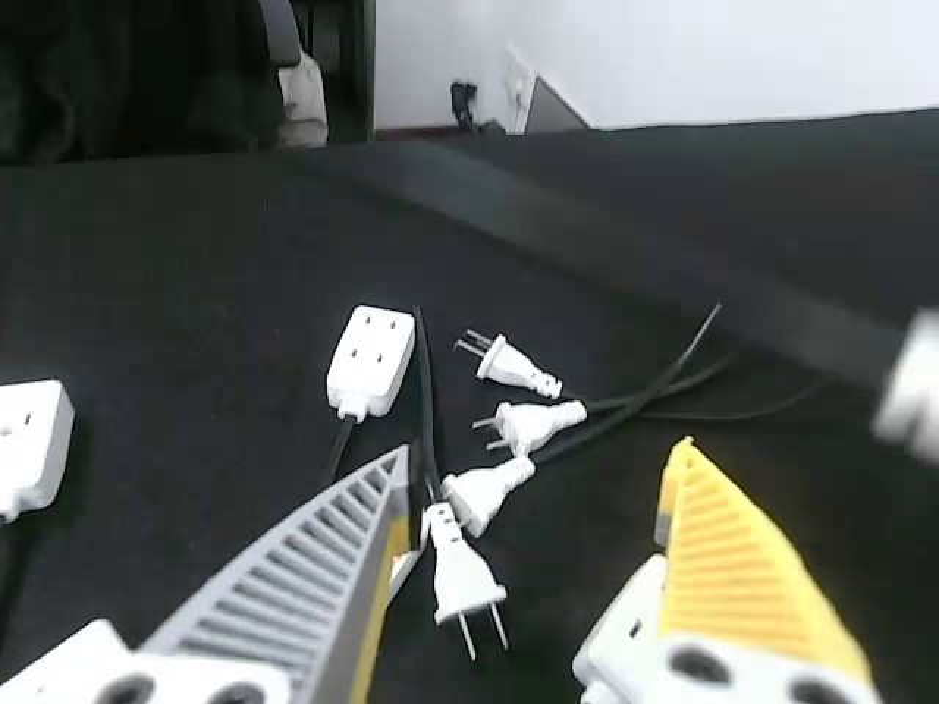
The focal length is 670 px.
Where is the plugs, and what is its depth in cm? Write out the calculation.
Pixel: (527, 426)
Edges: (530, 403), (531, 451)
Apparent size = sqrt((531 - 530)^2 + (451 - 403)^2) = 48 px
Actual size ≈ 2.1 cm
Distance from the camera = focal length * actual size / apparent size = 670 * 2.1 / 48 = 29.3 cm
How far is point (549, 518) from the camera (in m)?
0.267
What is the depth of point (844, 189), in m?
0.483
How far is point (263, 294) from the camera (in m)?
0.339
